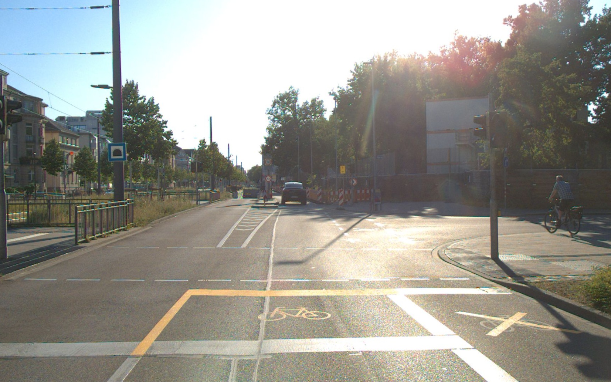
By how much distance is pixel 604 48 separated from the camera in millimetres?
53388

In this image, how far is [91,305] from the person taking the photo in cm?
779

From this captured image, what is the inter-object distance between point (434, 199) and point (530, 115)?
14.1m

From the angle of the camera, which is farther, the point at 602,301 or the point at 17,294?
the point at 17,294

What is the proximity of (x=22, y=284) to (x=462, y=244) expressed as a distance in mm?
10724

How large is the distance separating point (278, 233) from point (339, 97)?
55577 millimetres

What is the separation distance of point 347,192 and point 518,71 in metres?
19.2

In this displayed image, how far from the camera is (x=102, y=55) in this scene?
20.6 metres

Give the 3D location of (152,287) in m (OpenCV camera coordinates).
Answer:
(-2.35, 1.41, 9.21)

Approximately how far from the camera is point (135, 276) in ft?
34.0

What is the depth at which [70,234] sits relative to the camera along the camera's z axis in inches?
726

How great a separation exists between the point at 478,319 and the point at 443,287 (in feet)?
7.49

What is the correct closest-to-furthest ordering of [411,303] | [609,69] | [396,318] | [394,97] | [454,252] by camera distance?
[396,318]
[411,303]
[454,252]
[609,69]
[394,97]

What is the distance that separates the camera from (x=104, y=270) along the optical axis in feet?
35.5

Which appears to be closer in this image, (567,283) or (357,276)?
(567,283)

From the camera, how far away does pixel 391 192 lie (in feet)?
163

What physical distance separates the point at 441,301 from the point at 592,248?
7754 millimetres

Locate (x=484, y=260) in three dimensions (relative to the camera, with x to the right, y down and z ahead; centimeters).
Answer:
(371, 137, 1230)

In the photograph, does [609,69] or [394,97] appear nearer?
[609,69]

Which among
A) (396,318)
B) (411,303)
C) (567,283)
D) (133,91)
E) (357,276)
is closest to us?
(396,318)

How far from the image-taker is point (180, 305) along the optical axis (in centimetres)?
785

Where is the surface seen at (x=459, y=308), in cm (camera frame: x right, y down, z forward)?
(198, 145, 766)

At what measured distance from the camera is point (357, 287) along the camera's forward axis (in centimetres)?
943
